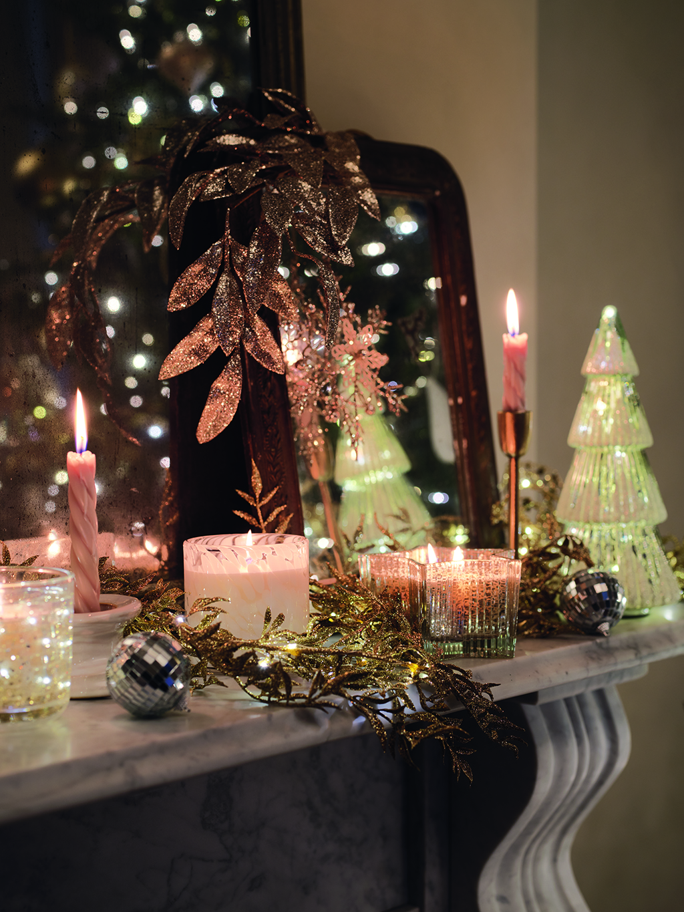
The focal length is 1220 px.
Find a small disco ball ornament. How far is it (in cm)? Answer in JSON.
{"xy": [149, 674], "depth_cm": 80.0}
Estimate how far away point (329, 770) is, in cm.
111.6
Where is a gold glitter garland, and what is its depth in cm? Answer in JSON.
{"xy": [334, 664], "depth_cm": 87.0}
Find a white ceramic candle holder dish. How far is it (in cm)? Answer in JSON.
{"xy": [97, 644], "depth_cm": 85.4}
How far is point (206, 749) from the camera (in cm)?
79.6
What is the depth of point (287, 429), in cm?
104.6
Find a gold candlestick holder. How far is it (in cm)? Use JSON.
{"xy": [514, 451], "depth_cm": 105.9}
